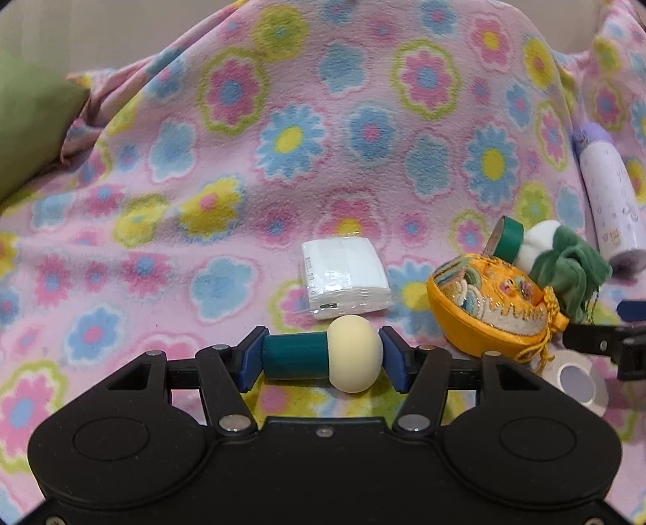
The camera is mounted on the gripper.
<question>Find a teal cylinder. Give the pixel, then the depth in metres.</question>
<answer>(506, 239), 0.19 metres</answer>
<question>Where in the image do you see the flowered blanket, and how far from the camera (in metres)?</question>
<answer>(282, 160), 0.23 metres</answer>
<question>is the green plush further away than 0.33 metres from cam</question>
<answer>no</answer>
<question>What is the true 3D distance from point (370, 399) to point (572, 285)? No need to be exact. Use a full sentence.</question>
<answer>Measured in 3D, the distance from point (370, 399) to point (572, 285) is 0.14 metres.</answer>
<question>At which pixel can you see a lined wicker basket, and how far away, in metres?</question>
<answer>This photo doesn't show any lined wicker basket.</answer>
